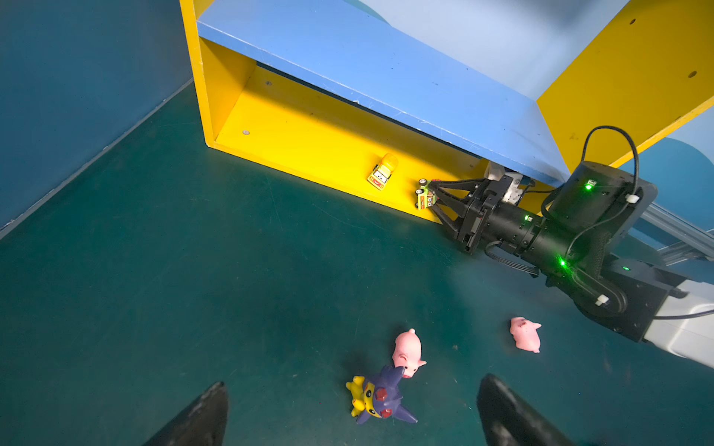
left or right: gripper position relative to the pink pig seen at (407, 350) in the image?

left

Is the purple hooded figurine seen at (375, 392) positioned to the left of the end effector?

no

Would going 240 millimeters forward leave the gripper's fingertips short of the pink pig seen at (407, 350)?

no

